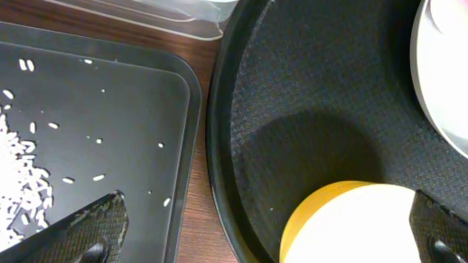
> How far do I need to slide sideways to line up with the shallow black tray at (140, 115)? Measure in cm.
Left 8.5 cm.
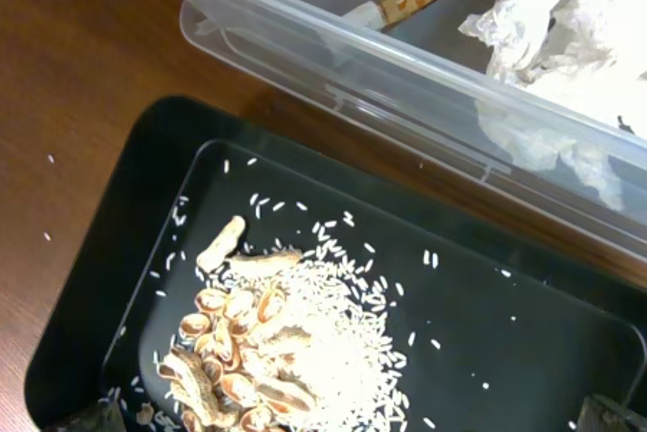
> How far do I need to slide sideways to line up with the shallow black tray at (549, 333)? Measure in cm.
Right 8.6 cm.
